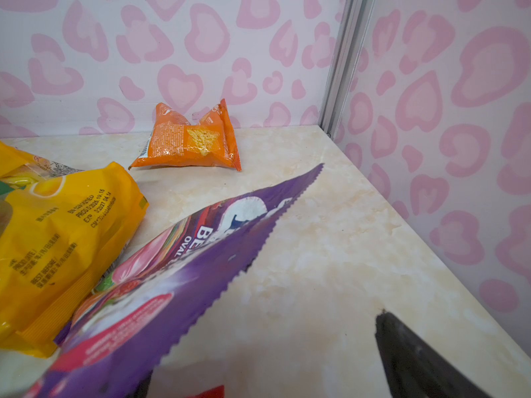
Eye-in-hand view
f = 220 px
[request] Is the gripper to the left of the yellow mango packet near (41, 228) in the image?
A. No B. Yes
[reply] A. No
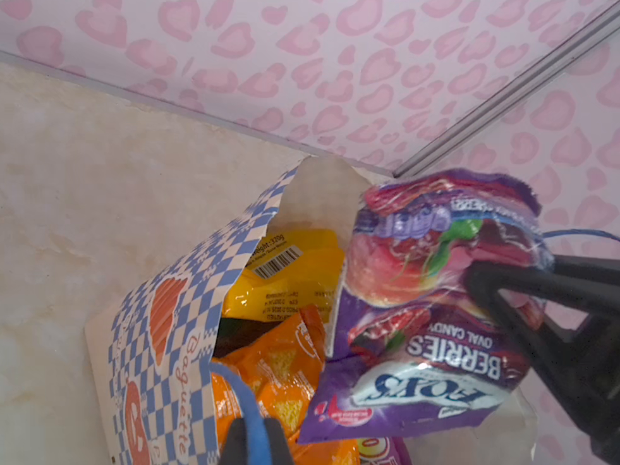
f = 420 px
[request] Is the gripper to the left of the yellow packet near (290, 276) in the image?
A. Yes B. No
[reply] A. Yes
